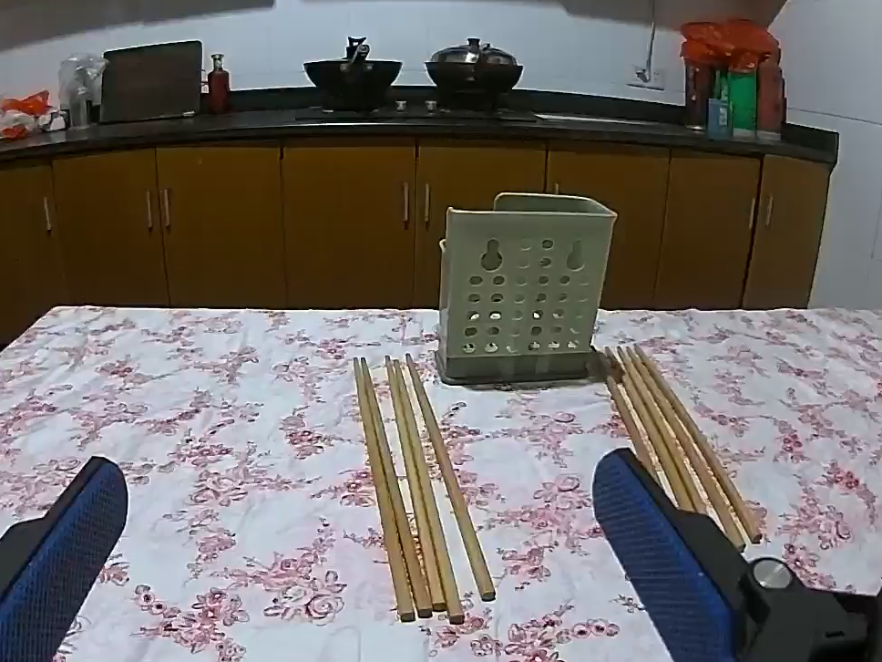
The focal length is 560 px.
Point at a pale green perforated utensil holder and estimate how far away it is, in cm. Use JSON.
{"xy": [522, 294], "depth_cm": 42.6}
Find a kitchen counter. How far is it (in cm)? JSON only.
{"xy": [454, 120], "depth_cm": 154.1}
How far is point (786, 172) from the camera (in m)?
1.497
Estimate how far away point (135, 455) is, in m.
0.354
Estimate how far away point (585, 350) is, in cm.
45.1
